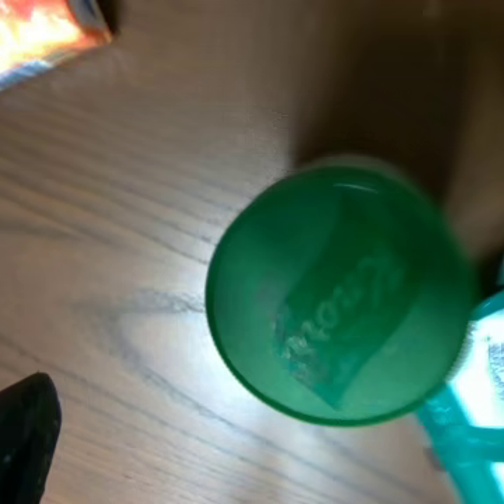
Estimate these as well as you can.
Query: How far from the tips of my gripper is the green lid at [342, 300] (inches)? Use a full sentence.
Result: The gap between the jaw tips and the green lid at [342, 300] is about 1.2 inches.
